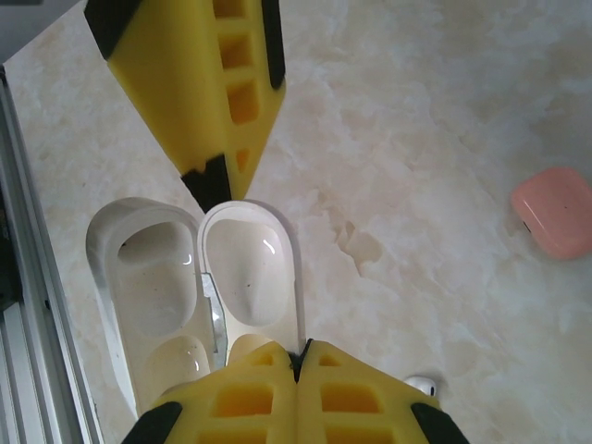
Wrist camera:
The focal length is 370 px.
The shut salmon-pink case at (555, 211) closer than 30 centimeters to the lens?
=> yes
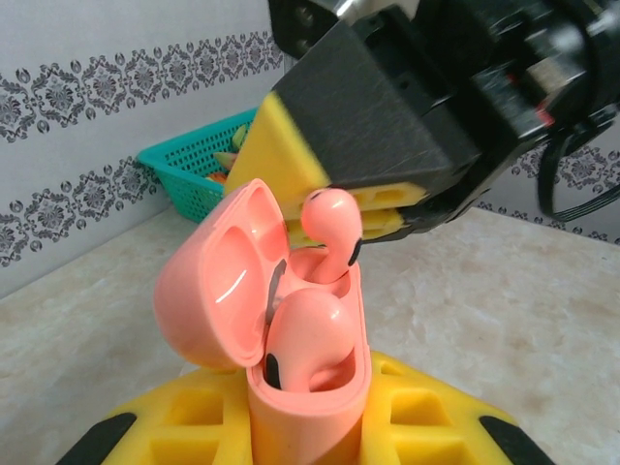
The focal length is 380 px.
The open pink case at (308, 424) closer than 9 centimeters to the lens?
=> yes
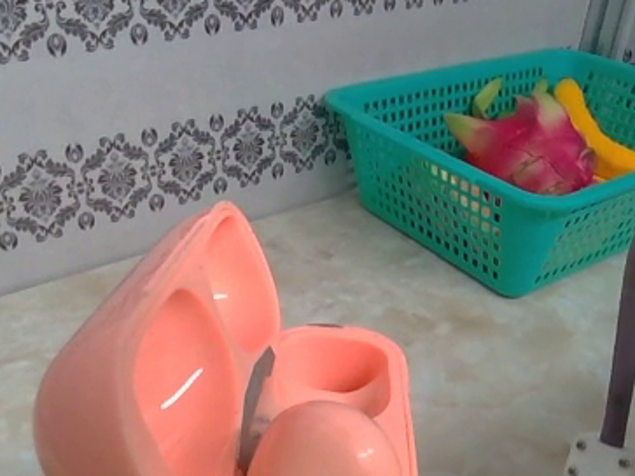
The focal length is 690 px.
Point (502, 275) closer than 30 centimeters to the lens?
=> no
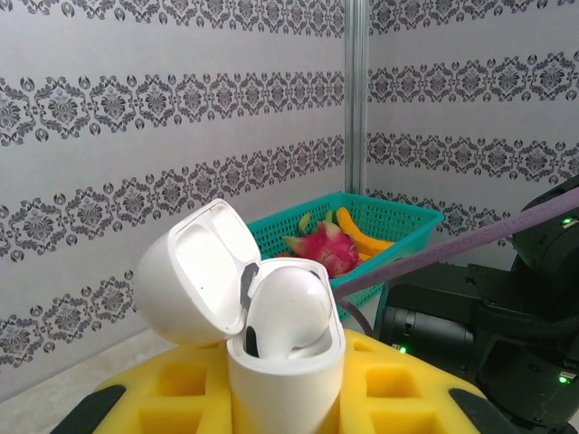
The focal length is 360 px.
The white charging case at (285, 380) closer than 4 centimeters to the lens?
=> no
